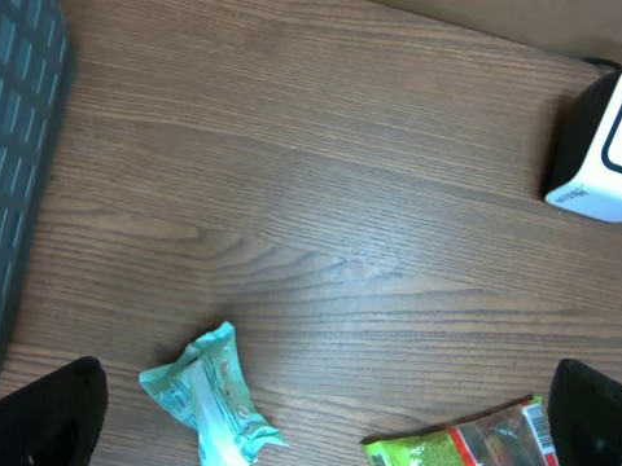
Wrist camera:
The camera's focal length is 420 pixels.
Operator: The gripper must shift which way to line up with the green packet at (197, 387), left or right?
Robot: Left for the green packet at (197, 387).
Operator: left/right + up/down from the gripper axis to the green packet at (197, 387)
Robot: Go 9.2 cm left and 16.8 cm down.
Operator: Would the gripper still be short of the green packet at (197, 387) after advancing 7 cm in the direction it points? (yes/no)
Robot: yes
